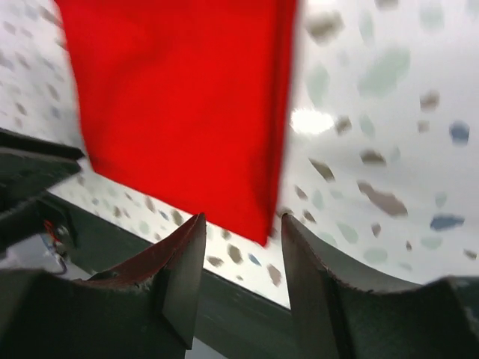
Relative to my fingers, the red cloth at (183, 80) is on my left.
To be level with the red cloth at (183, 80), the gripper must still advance 11.0 cm.
